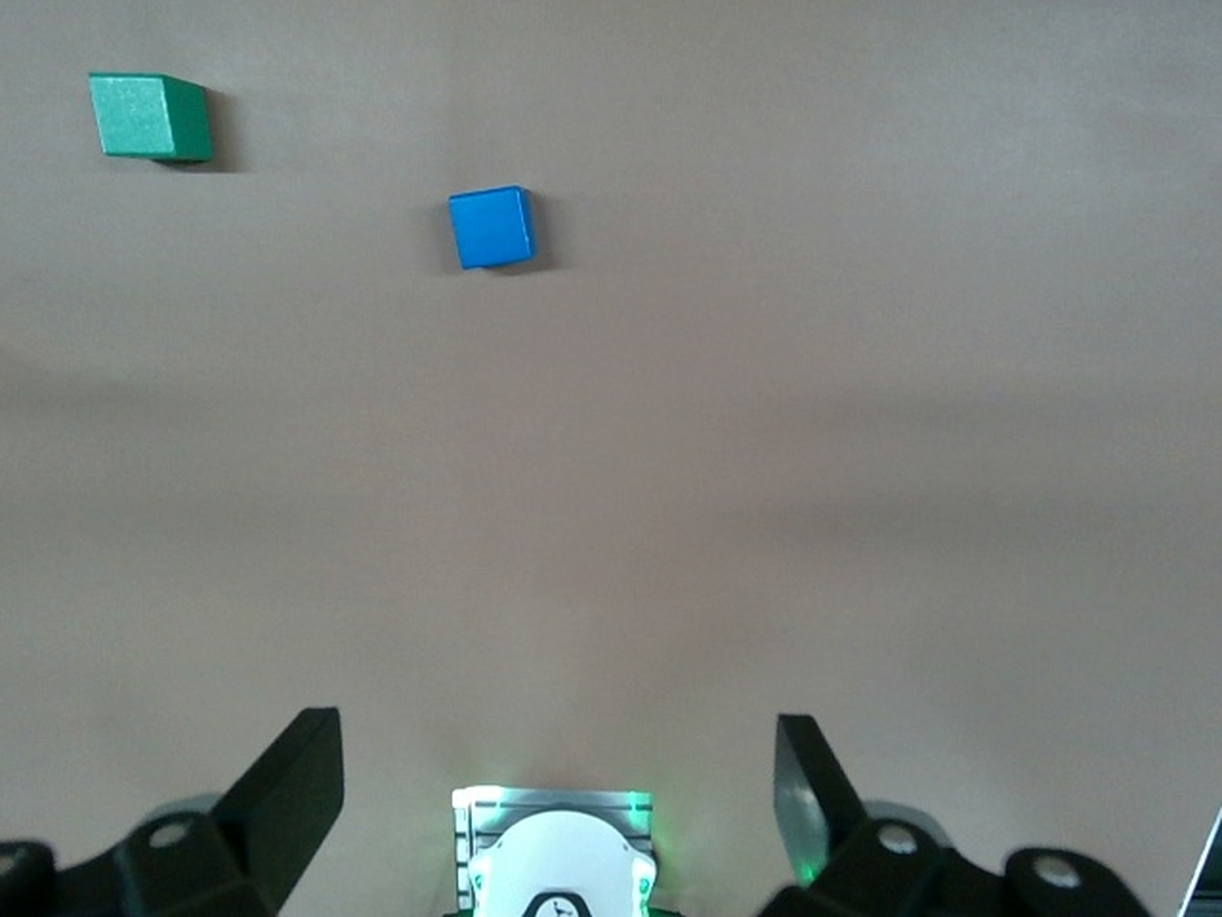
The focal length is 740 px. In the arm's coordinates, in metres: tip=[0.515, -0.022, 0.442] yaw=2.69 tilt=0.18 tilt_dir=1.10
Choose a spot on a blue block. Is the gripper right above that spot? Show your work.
Blue block: pixel (493, 234)
Going straight down, the gripper lands at: (597, 372)
Error right in the picture: about -0.069 m
Error up in the picture: about 0.105 m
Picture right, in the arm's axes = (cos(yaw), sin(yaw)) = (cos(2.69), sin(2.69)) = (-0.900, 0.436)
Picture up, in the arm's axes = (-sin(yaw), cos(yaw)) = (-0.436, -0.900)
Move = error right * picture right + error up * picture up = -0.069 * (-0.900, 0.436) + 0.105 * (-0.436, -0.900) = (0.016, -0.125) m
Target = tip + move = (0.515, -0.022) + (0.016, -0.125) = (0.531, -0.147) m
Distance to move = sqrt(0.016^2 + (-0.125)^2) = 0.126 m
Lined up (within 0.02 m)? 0.126 >= 0.02, so no
